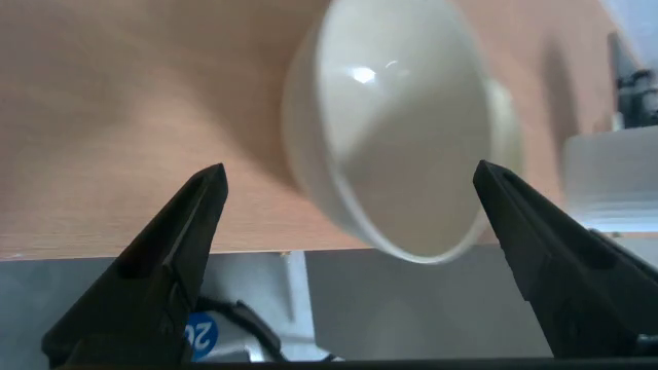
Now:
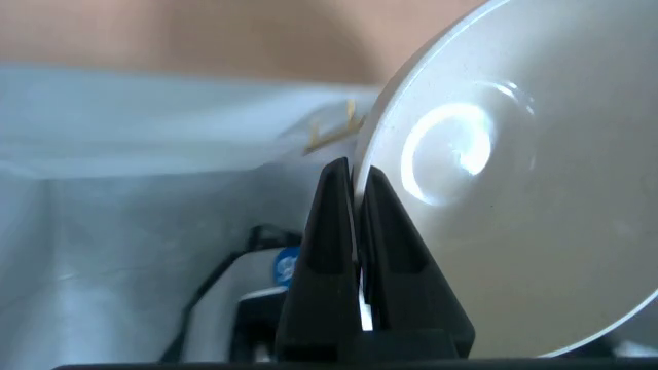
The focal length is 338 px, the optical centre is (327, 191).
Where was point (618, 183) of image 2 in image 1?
out of view
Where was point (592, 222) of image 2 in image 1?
out of view
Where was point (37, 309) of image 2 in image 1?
out of view
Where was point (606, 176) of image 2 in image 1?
out of view
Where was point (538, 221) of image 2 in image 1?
out of view
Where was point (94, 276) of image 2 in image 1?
out of view
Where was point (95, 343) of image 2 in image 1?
out of view
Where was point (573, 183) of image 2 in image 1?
out of view
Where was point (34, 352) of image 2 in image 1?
out of view
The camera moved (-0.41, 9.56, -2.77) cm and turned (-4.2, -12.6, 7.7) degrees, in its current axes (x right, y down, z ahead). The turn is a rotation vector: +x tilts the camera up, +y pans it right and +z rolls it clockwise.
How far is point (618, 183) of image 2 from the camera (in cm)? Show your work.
Match in image 1: out of view, so can't triangulate
Depth by eye ≈ 18.1 cm
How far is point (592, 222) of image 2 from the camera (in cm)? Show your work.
Match in image 1: out of view, so can't triangulate
Depth by eye ≈ 19.0 cm
